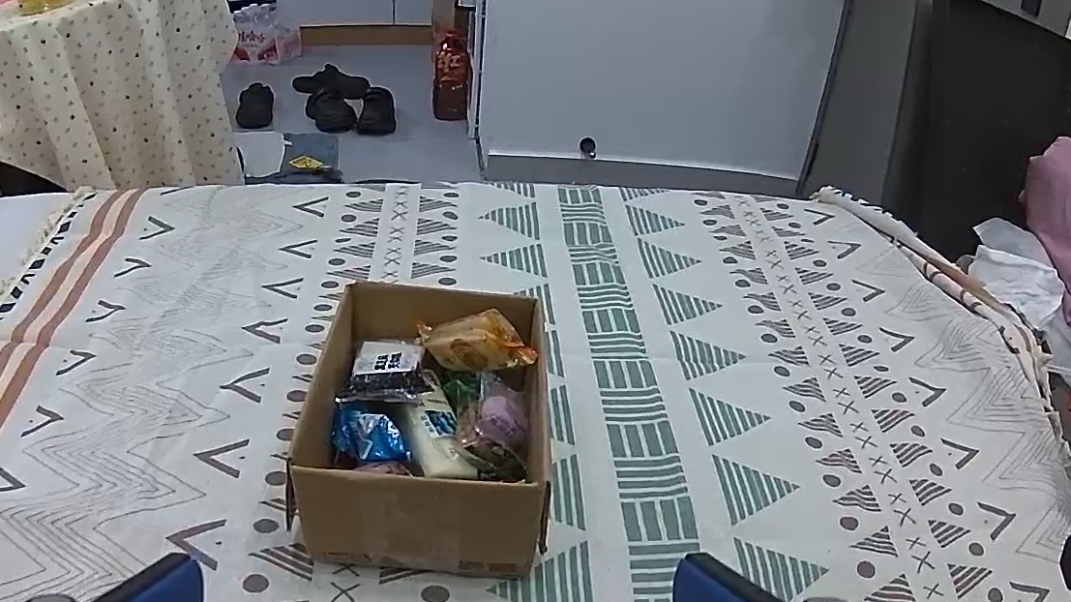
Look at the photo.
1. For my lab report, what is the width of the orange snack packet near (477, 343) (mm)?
Somewhere near 44mm.
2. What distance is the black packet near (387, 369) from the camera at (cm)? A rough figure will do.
Somewhere near 54cm.
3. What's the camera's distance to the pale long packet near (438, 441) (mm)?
Approximately 525mm.
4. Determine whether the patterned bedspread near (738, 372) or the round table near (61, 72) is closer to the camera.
The patterned bedspread is nearer.
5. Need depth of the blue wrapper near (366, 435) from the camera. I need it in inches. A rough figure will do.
Somewhere near 20in.
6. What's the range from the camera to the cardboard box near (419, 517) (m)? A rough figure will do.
Roughly 0.43m from the viewpoint.
